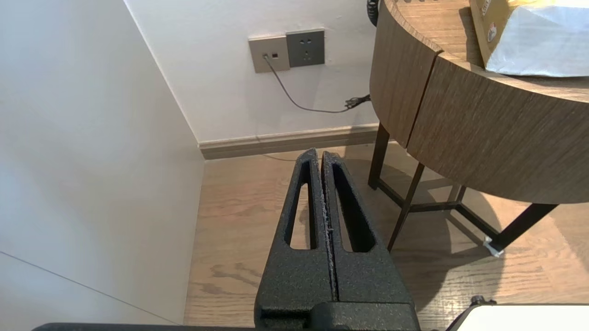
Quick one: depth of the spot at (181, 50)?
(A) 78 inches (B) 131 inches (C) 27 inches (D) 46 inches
C
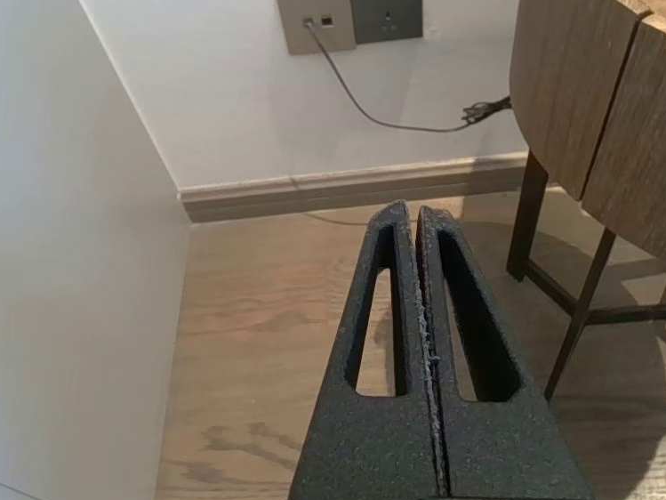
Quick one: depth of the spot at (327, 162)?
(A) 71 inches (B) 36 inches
B
